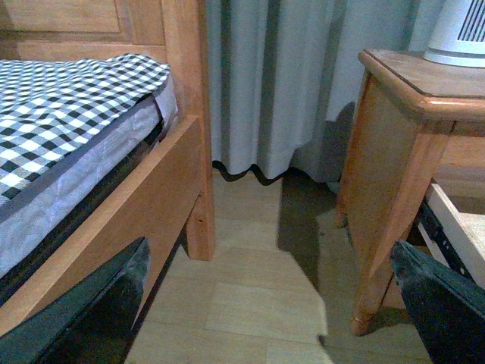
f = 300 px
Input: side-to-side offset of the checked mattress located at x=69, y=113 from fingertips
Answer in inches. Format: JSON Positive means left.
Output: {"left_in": 7.1}
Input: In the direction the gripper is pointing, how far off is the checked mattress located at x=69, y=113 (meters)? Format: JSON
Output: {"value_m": 0.217}
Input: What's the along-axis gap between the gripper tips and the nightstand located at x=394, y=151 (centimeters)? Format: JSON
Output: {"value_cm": 34.4}
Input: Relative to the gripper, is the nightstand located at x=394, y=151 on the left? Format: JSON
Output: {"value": false}
